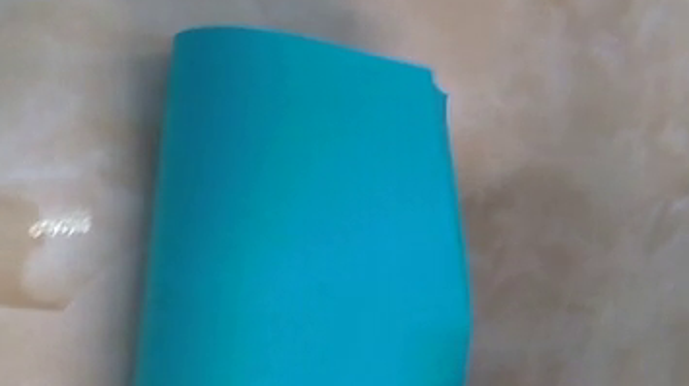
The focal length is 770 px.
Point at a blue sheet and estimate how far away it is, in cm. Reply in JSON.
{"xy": [305, 322], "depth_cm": 17.1}
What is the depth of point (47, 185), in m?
0.165
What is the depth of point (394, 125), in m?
0.186
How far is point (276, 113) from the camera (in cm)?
16.9
